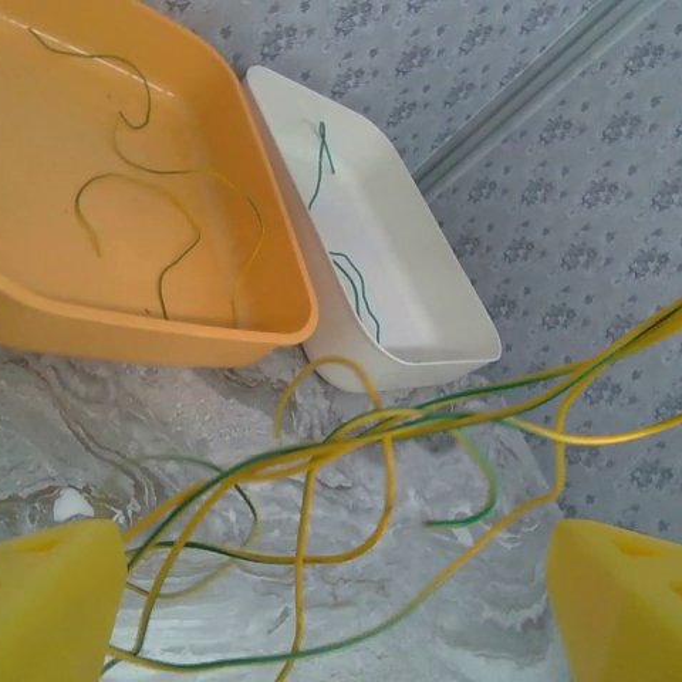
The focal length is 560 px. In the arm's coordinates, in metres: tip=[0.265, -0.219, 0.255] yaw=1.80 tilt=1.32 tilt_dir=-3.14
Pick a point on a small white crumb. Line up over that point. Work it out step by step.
Small white crumb: at (71, 505)
Going straight down, the gripper lands: below the picture
Gap right in the picture ≈ 0.013 m
Gap up in the picture ≈ 0.110 m
Picture right, in the arm's axes = (cos(yaw), sin(yaw)) = (cos(1.80), sin(1.80)) = (-0.227, 0.974)
Picture up, in the arm's axes = (-sin(yaw), cos(yaw)) = (-0.974, -0.227)
Move = gap right × picture right + gap up × picture up = 0.013 × (-0.227, 0.974) + 0.110 × (-0.974, -0.227) = (-0.110, -0.012) m
New position = tip + move = (0.265, -0.219) + (-0.110, -0.012) = (0.155, -0.231) m
Length of the move = √((-0.110)² + (-0.012)²) = 0.111 m
Lined up before moving (within 0.02 m)? 0.111 ≥ 0.02, so no
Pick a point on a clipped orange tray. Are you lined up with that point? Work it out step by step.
Clipped orange tray: at (46, 276)
Going straight down, the gripper lands: below the picture
Gap right in the picture ≈ -0.055 m
Gap up in the picture ≈ 0.244 m
Picture right, in the arm's axes = (cos(yaw), sin(yaw)) = (cos(1.80), sin(1.80)) = (-0.227, 0.974)
Picture up, in the arm's axes = (-sin(yaw), cos(yaw)) = (-0.974, -0.227)
Move = gap right × picture right + gap up × picture up = -0.055 × (-0.227, 0.974) + 0.244 × (-0.974, -0.227) = (-0.225, -0.109) m
New position = tip + move = (0.265, -0.219) + (-0.225, -0.109) = (0.040, -0.328) m
Length of the move = √((-0.225)² + (-0.109)²) = 0.250 m
Lined up (within 0.02 m)? 0.250 ≥ 0.02, so no
